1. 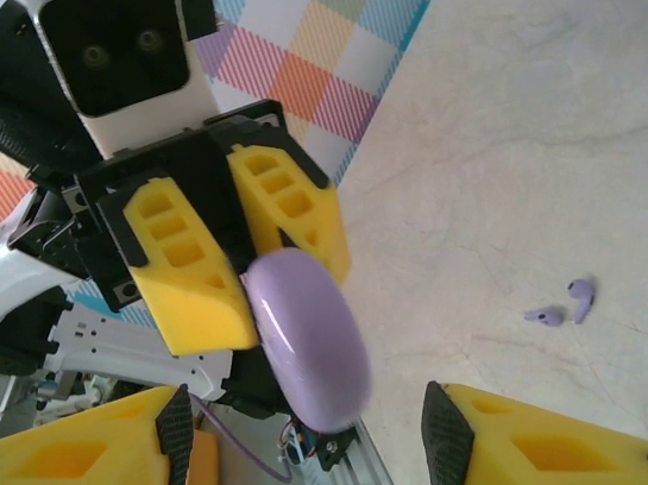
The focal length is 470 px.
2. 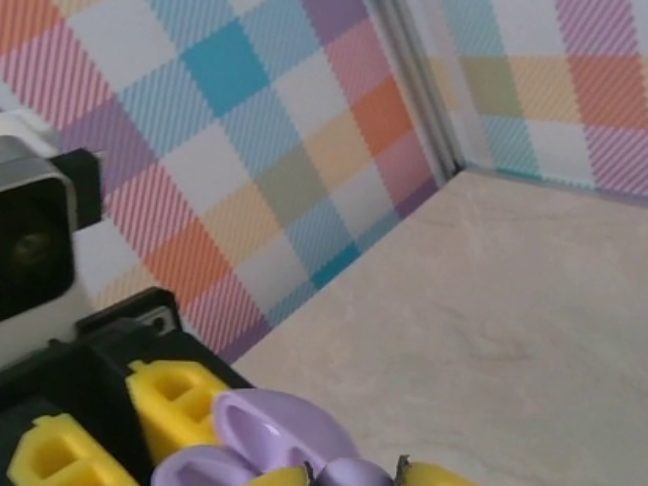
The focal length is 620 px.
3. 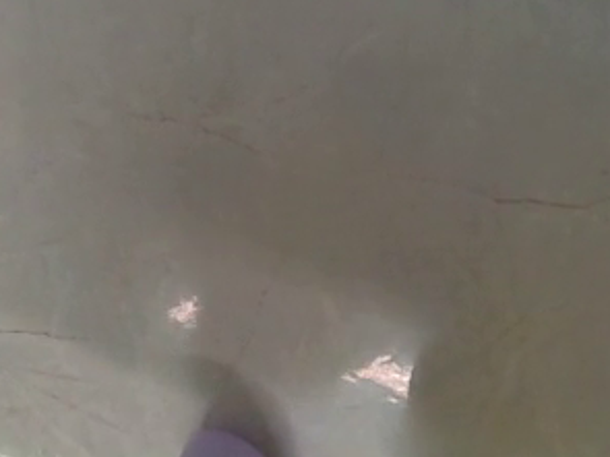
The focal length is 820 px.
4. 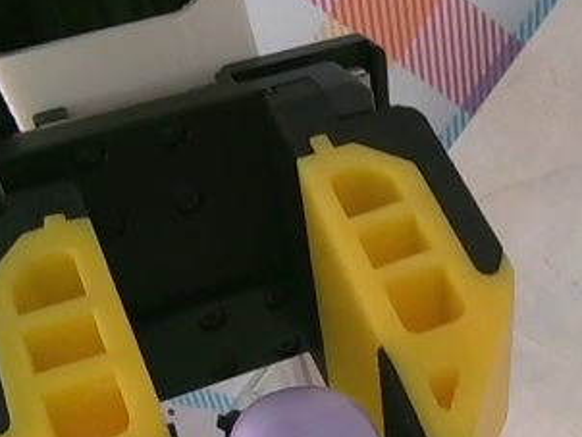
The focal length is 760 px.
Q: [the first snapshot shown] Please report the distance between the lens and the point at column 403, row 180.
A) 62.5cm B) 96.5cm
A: A)
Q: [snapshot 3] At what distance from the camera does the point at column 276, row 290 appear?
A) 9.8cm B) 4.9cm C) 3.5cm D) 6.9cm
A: A)
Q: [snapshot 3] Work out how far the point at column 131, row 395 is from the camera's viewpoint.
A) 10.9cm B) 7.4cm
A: A)
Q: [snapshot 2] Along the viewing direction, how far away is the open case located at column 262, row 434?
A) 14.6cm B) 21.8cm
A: A)
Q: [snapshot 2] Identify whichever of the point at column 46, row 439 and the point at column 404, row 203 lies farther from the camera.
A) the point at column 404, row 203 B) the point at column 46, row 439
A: A)
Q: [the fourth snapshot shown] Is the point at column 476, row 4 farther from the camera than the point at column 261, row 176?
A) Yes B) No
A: A)
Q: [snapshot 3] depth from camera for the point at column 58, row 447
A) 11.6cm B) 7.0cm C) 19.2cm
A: A)
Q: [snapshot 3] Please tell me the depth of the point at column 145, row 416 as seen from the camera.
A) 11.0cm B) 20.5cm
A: A)
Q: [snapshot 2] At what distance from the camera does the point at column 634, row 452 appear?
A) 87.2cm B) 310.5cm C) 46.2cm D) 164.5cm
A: C)
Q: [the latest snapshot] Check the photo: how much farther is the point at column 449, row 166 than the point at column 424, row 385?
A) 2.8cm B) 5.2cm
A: A)
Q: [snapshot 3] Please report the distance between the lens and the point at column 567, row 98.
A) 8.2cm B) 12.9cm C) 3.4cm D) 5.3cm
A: A)
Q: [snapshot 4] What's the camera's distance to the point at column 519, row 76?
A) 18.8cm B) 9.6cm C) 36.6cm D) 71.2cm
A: D)
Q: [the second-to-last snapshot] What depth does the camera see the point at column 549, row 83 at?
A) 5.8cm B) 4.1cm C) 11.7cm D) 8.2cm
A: D)
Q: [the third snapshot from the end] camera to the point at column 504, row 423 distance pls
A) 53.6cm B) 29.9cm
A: A)
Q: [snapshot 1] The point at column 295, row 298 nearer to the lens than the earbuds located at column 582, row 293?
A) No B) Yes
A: B)
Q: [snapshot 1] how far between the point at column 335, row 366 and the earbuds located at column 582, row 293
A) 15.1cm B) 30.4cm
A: B)
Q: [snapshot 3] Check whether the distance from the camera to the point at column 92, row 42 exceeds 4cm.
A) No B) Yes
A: B)
